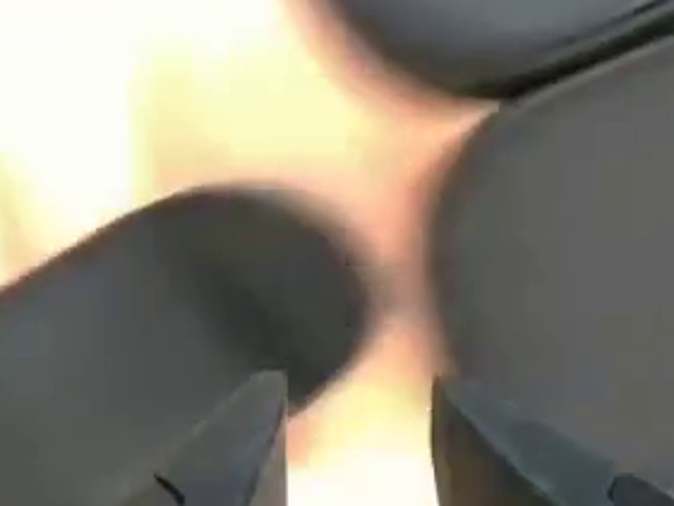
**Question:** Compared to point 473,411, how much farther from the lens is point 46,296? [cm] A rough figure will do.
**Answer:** 22

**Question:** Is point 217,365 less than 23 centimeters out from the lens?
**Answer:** no

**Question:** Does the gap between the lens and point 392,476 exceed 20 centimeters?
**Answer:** yes

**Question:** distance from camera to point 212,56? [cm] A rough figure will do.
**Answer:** 34

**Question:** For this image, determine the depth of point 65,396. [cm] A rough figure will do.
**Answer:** 31

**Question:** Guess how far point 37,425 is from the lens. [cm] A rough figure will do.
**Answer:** 31

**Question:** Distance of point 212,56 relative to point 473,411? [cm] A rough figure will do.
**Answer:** 28

